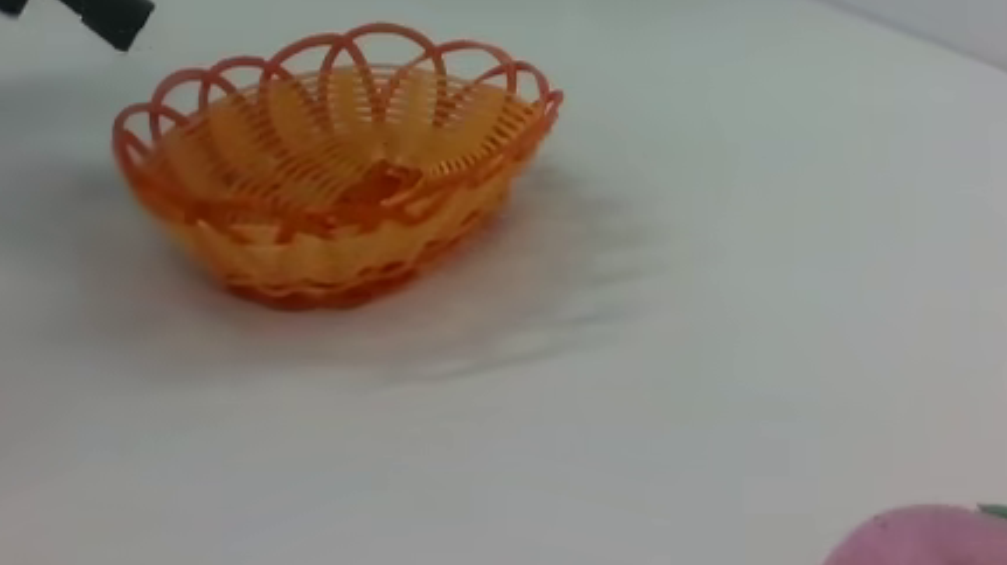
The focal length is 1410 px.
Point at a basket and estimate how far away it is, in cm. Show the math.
Location: (316, 185)
Edges: (159, 219), (556, 112)
Span in the image = sqrt((556 - 159)^2 + (219 - 112)^2) = 411 px
Actual span ≈ 13.1 cm
Distance from the camera = focal length * actual span / span in the image = 1410 * 13.1 / 411 = 44.9 cm
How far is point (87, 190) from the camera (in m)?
0.509
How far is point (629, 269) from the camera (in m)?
0.452
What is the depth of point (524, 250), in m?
0.464
